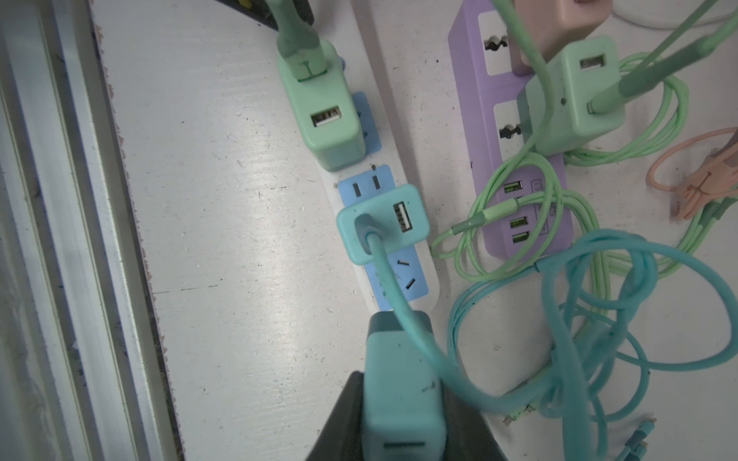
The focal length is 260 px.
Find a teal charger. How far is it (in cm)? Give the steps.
Pixel: (403, 421)
Opposite edges: (363, 386), (441, 386)
Size in pixels = 441 - 363 = 78 px
Real size ~ 2.4 cm
Distance from the camera = focal length * real size / size in pixels = 260 * 2.4 / 78 = 8.0 cm
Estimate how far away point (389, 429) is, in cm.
7.3
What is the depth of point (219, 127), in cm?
17.6
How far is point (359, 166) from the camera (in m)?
0.158
